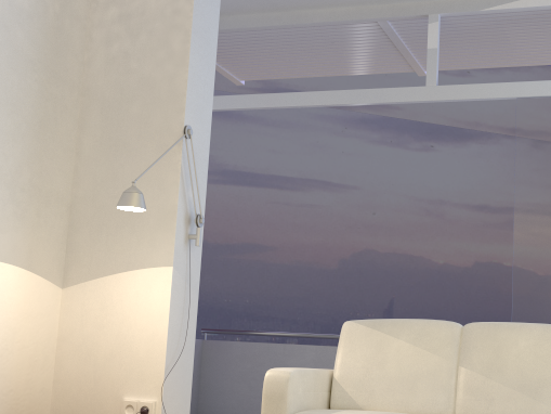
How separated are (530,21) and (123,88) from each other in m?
3.81

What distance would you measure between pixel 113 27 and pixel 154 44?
1.04 ft

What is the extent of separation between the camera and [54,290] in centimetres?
556

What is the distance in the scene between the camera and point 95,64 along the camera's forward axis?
5812 millimetres

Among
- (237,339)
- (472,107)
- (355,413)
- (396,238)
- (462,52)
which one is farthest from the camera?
(472,107)

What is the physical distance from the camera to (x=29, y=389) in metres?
5.34

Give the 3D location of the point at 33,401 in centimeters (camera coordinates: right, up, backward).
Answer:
(-134, -108, -536)

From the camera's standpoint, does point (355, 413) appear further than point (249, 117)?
No

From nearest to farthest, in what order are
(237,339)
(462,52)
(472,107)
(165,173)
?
(165,173) < (462,52) < (237,339) < (472,107)

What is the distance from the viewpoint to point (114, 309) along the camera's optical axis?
5476 millimetres

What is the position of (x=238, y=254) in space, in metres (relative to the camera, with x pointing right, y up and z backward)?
(-0.46, -0.60, -12.17)

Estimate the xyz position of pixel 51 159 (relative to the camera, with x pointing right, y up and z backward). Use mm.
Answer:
(-1281, 270, -5531)

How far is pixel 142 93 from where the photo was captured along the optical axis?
223 inches

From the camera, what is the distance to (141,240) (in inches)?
216

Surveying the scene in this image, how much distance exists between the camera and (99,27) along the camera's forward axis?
5852mm

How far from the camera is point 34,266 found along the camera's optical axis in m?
5.38

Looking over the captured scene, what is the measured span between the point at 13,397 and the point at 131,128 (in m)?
1.64

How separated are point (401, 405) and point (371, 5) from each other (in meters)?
4.22

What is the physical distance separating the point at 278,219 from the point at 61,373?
7036 mm

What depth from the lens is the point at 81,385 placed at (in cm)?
547

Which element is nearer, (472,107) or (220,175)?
(220,175)

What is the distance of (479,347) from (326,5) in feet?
13.6

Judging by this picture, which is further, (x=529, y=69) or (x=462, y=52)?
(x=529, y=69)
